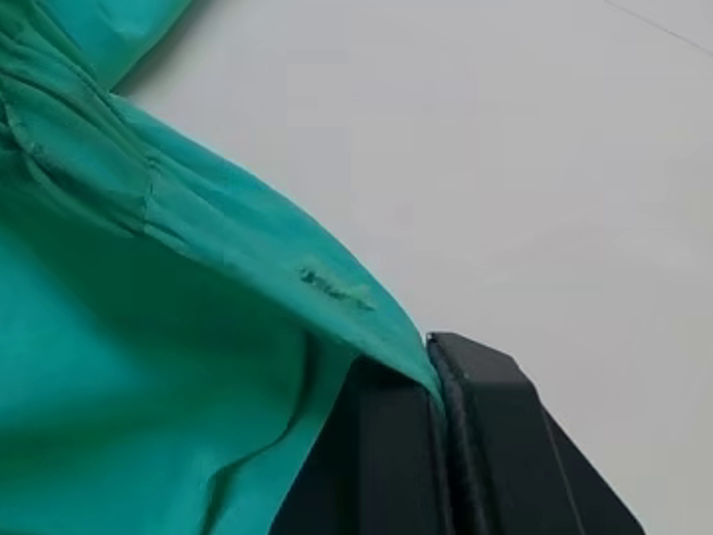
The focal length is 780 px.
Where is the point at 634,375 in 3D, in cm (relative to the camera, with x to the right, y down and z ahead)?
(6.7, 2.6, 18.9)

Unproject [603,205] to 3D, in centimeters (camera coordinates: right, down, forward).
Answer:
(7.0, -1.8, 22.4)

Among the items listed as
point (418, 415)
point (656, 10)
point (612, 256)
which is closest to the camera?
point (418, 415)

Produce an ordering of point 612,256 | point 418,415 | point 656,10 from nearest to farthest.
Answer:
point 418,415, point 612,256, point 656,10

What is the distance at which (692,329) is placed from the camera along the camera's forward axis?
0.651 ft

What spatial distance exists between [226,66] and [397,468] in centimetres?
20.9

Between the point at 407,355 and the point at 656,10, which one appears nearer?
the point at 407,355

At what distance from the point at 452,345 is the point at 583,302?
12.6cm

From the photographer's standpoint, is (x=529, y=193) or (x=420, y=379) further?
(x=529, y=193)

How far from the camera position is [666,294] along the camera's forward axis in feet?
0.67

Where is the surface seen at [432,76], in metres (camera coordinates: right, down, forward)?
(0.025, -0.062, 0.256)

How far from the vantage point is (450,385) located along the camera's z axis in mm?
78

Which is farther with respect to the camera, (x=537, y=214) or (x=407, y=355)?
(x=537, y=214)

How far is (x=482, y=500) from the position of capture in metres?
0.07

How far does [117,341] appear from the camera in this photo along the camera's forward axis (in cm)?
11.6

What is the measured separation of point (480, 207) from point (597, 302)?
0.04 meters

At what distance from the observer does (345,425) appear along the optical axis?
7.4 centimetres

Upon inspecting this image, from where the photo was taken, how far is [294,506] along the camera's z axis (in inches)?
2.67

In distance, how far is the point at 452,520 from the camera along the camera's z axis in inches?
2.69

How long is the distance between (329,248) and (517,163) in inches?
5.62

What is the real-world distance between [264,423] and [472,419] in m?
0.05

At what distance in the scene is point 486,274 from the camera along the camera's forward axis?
20.6cm
